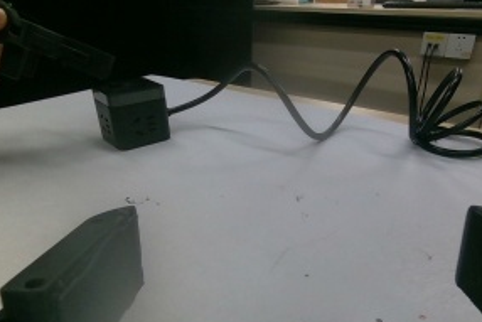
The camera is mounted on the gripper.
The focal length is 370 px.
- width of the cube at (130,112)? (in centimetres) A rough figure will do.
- Maybe 7 cm.
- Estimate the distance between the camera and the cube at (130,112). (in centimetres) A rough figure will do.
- 35 cm.
